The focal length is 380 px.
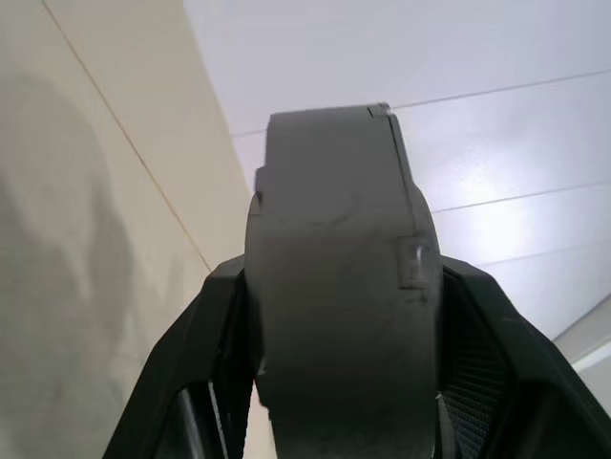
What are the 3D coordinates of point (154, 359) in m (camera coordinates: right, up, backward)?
(-0.027, -0.022, -0.065)

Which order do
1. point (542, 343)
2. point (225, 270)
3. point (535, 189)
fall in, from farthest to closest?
point (535, 189) > point (225, 270) > point (542, 343)

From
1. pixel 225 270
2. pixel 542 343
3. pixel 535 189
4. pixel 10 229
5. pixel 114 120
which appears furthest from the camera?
pixel 535 189

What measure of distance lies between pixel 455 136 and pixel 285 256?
70.7 centimetres

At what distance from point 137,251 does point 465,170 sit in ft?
2.11

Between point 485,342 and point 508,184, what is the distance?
0.80m

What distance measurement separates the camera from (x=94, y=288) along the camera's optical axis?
22.1 cm

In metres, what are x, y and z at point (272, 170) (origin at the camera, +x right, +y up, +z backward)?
(-0.008, 0.013, -0.081)

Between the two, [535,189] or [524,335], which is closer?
[524,335]

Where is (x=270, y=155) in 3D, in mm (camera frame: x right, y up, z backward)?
(-8, 17, -85)

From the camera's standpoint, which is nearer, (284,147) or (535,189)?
(284,147)

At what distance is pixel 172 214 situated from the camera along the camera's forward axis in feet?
1.25

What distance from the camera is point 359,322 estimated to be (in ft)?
0.22

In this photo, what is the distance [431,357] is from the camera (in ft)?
0.22

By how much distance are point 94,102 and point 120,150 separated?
39 millimetres

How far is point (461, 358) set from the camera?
70 mm

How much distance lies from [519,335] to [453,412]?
2.3 cm

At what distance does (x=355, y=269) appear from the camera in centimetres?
6.8

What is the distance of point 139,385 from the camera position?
0.06 m

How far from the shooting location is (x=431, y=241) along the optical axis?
2.78 inches

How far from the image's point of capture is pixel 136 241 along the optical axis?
0.29m

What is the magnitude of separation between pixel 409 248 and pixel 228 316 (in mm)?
35

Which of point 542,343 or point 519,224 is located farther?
point 519,224
